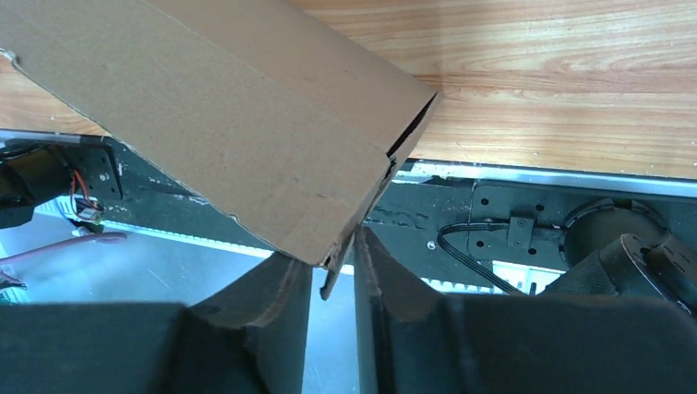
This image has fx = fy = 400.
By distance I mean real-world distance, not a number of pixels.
Between the spot at pixel x=560, y=231 and the spot at pixel x=674, y=111, what's the distance?
Answer:
10.7 cm
Quick one: depth of the spot at pixel x=212, y=89?
Answer:
13.4 cm
Check: the spot at pixel x=674, y=111 nearer than 20 cm to camera? (Y/N)
Answer:
N
Not the pixel distance, the real one: how far is the spot at pixel x=212, y=89 from the spot at pixel x=126, y=225?
Answer:
45.8 cm
Checking: how far is the spot at pixel x=534, y=84 from my camera right now?
Answer:
28.2 cm
hey which is further back, the spot at pixel x=125, y=101 or the spot at pixel x=560, y=231
Answer:
the spot at pixel x=560, y=231
Please tell me the depth of the spot at pixel x=595, y=263 as seen from the camera.
Answer:
20.7 cm
